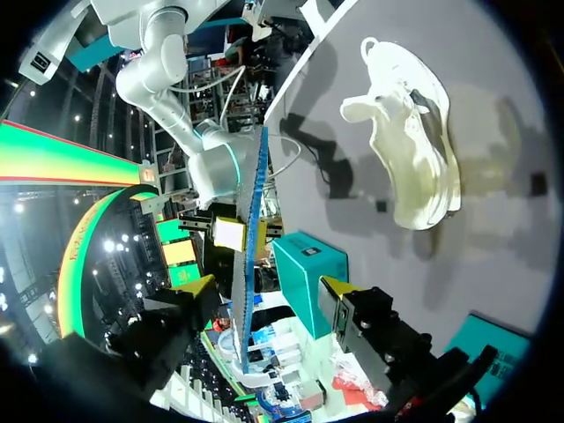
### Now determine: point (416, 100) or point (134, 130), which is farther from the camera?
Point (134, 130) is farther.

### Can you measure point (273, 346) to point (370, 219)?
It's about 586.5 cm.

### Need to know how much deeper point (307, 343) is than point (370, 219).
Around 351.4 cm, I think.

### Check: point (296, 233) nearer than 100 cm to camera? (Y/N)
Y.

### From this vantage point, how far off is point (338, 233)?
54.4 cm or so.

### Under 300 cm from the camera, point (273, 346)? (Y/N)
N.

